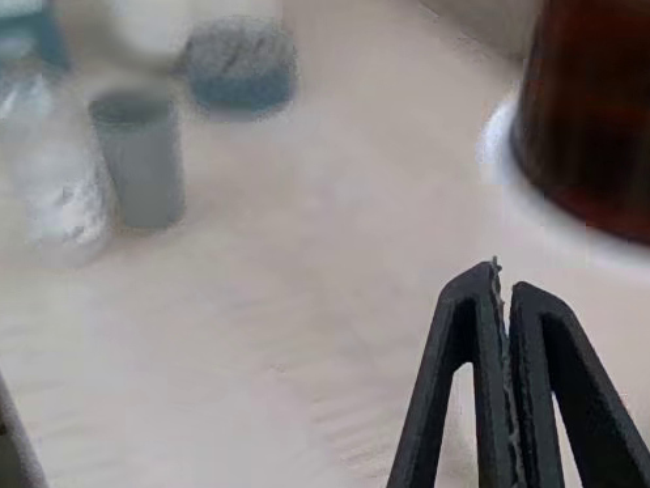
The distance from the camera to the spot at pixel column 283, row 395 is 65.7 centimetres.
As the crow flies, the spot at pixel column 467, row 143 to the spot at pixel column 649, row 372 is 51.7 centimetres.
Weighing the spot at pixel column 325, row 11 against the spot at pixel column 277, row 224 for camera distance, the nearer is the spot at pixel column 277, row 224.
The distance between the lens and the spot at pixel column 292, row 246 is 80.1 centimetres.
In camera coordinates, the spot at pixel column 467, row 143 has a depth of 93.3 centimetres.
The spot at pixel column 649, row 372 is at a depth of 44.7 centimetres.
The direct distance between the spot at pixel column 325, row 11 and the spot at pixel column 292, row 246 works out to 48.9 centimetres.
